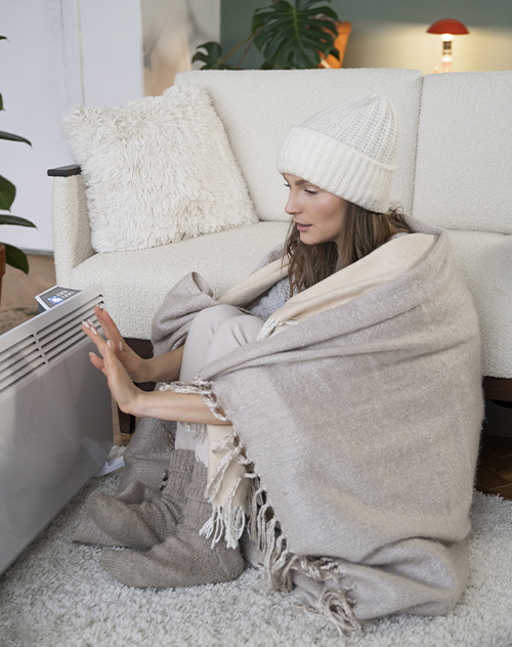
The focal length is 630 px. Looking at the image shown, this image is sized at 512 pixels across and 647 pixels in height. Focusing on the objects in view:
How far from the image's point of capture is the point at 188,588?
106 cm

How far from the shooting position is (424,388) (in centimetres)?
103

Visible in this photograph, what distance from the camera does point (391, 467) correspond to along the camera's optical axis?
99cm

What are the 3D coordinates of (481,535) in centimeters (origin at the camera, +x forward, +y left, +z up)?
(121, -44, -41)

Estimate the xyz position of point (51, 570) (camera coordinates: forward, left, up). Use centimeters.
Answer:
(110, 36, -43)

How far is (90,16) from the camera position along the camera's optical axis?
3.16m

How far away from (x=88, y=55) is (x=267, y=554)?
115 inches

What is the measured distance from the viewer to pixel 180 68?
375 cm

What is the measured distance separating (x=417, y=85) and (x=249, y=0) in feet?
10.2

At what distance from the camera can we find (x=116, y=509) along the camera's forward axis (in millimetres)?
1096

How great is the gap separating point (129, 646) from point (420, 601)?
44 cm

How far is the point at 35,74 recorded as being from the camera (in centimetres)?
329

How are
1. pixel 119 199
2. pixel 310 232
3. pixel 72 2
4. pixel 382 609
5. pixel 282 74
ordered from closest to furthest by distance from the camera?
pixel 382 609
pixel 310 232
pixel 119 199
pixel 282 74
pixel 72 2

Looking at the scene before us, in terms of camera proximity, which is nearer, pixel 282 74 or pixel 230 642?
pixel 230 642

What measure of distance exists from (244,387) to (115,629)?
1.37 feet

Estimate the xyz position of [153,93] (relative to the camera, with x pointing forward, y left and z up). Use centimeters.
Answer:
(339, 55, 124)

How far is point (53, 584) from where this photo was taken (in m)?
1.07

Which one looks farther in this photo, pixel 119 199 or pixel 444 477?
pixel 119 199

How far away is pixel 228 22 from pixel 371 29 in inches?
40.7

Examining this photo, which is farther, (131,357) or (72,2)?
(72,2)

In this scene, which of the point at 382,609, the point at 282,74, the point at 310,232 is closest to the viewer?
the point at 382,609

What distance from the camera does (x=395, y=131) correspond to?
1.11 meters

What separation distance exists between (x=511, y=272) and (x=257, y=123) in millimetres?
950
